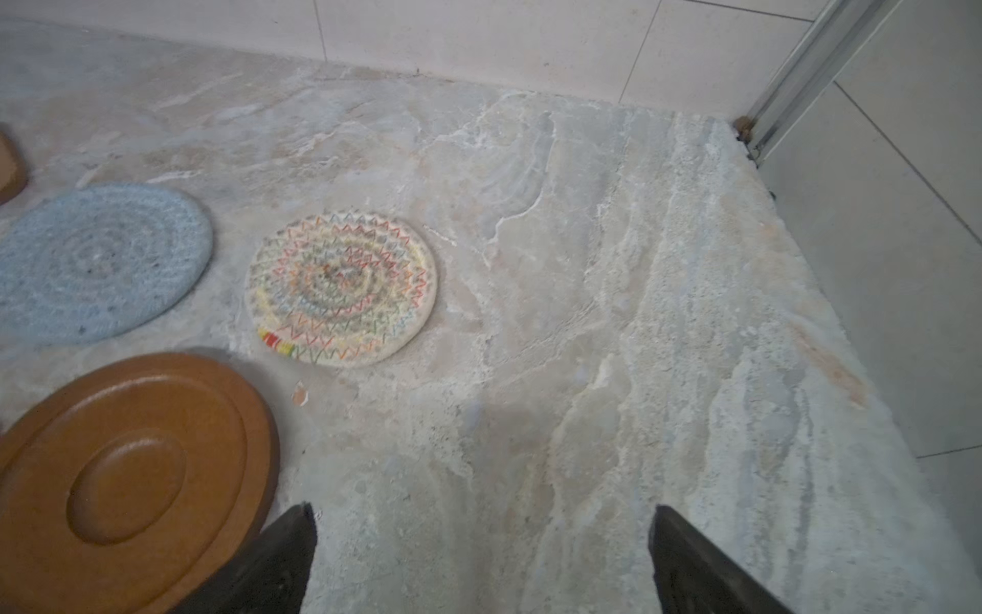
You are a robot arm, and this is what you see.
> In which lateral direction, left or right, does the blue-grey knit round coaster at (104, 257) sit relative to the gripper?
left
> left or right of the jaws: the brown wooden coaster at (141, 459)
left
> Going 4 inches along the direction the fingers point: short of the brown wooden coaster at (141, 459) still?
nope
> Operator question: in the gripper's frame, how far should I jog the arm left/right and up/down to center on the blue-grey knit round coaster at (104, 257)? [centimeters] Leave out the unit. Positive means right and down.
-21.3, -3.3
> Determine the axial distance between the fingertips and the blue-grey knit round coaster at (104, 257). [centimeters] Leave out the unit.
12.7
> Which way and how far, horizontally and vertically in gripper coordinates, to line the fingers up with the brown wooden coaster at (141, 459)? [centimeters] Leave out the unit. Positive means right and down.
-14.2, 2.4
